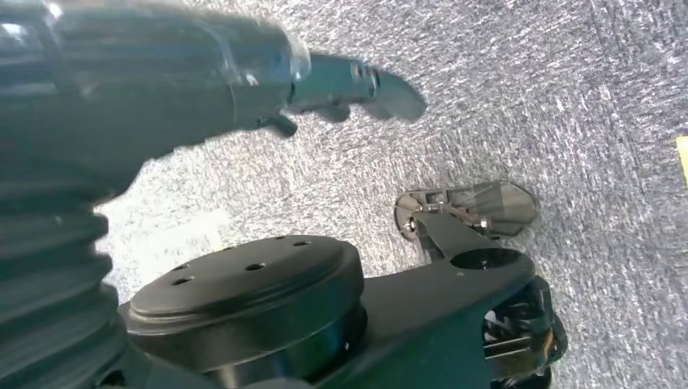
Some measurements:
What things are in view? Dark robot parts, a grey speckled floor, a bit of yellow
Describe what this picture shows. Dark robot parts, including a finger-like piece and a ribbed section, are seen from above over a speckled grey surface.
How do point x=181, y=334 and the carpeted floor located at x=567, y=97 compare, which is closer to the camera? The nearer one is point x=181, y=334.
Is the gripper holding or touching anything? No, it doesn't appear to be holding anything.
